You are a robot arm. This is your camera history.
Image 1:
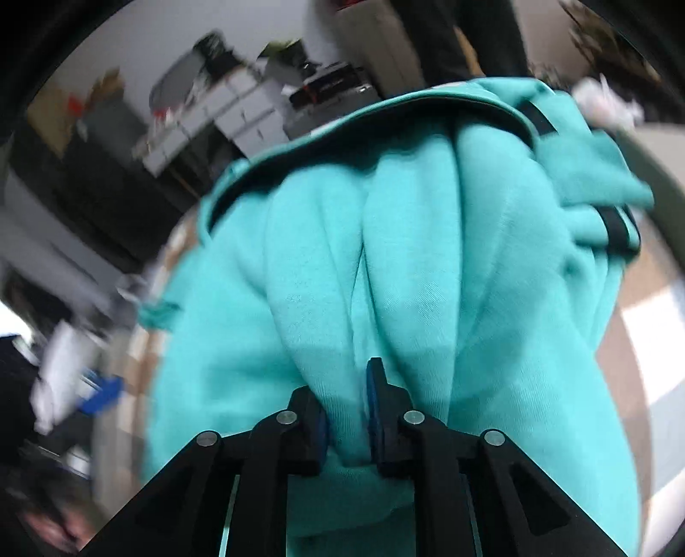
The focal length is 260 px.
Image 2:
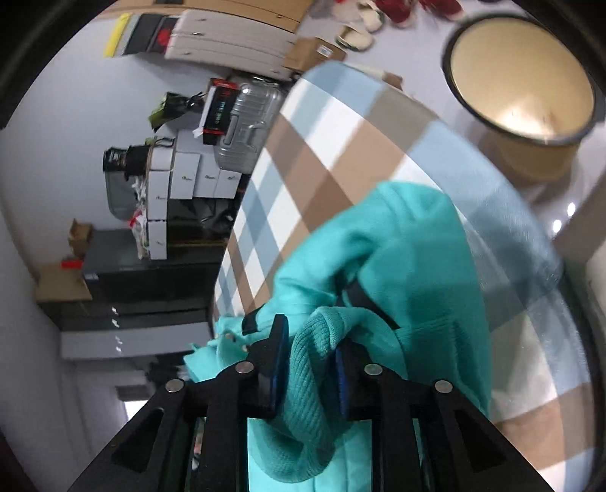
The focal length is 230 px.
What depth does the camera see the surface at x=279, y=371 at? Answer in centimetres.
8 cm
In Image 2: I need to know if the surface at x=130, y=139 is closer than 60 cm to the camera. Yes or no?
No
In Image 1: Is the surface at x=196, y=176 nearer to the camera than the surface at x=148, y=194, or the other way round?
The surface at x=148, y=194
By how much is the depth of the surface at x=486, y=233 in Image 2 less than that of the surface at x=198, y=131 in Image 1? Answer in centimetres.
99 cm
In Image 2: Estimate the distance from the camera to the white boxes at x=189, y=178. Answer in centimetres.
121 cm
